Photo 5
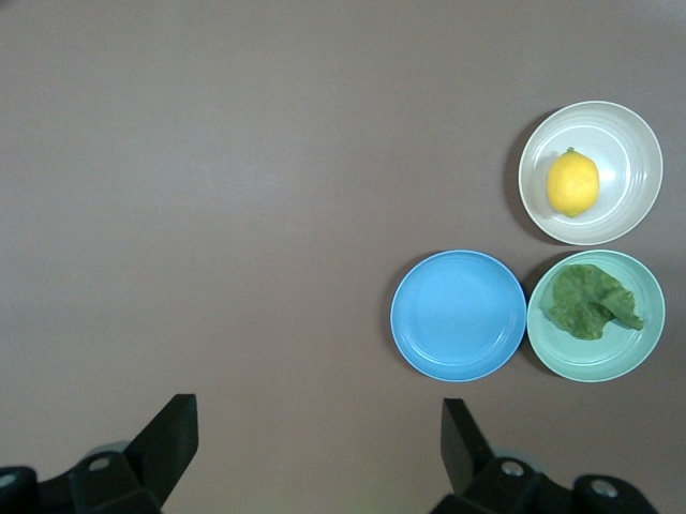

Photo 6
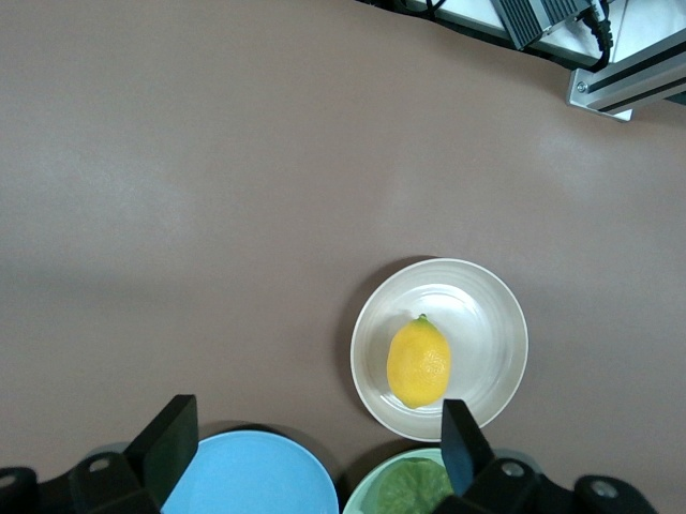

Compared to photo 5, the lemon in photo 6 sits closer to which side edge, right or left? Left.
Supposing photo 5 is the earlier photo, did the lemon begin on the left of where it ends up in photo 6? No.
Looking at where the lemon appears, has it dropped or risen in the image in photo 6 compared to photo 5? Dropped.
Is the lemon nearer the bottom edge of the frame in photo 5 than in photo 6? No.
